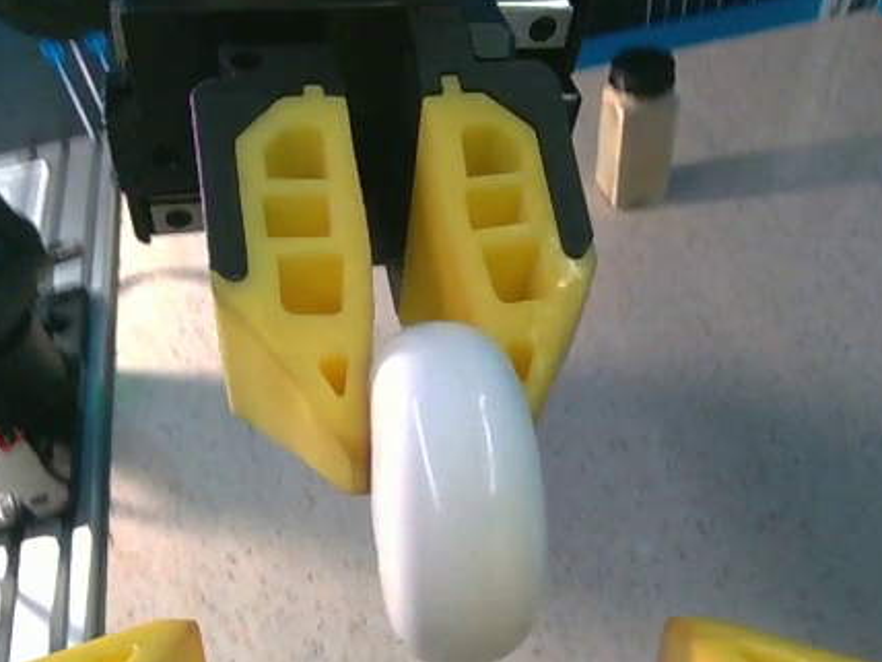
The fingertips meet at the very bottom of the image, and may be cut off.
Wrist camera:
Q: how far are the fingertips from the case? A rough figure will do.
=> Around 2cm to the case.
